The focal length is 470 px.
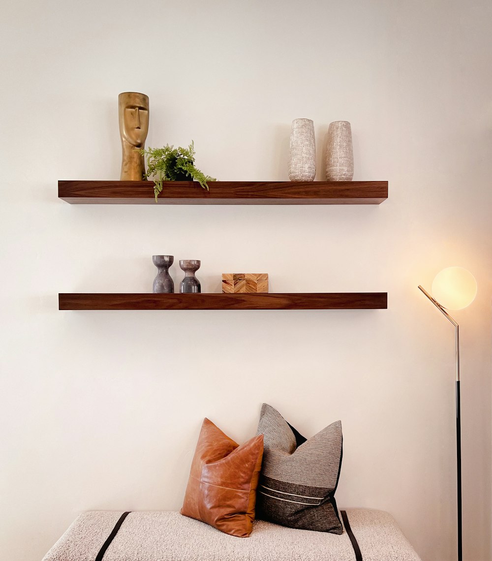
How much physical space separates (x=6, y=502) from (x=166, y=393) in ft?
2.81

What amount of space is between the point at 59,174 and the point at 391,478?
2.01 meters

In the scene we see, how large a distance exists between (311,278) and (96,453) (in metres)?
1.24

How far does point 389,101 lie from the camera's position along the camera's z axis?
2.15m

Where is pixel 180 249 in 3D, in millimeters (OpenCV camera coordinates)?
(-293, -138, 2133)

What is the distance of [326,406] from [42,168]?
5.46 feet

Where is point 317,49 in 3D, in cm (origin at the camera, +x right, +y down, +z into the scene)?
(32, -105, 215)

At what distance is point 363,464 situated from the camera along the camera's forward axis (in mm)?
2123

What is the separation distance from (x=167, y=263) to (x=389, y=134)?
3.79 ft

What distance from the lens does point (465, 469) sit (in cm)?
212

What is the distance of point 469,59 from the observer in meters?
2.15

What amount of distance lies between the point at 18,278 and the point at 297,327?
1.27m

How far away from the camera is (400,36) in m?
2.14

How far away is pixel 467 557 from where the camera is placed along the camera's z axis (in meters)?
2.12

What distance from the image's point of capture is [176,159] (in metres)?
1.98

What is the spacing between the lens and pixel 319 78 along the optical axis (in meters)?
2.15

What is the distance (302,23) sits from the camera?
7.05 ft

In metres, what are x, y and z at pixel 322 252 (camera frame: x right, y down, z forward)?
(0.34, -0.13, 2.14)
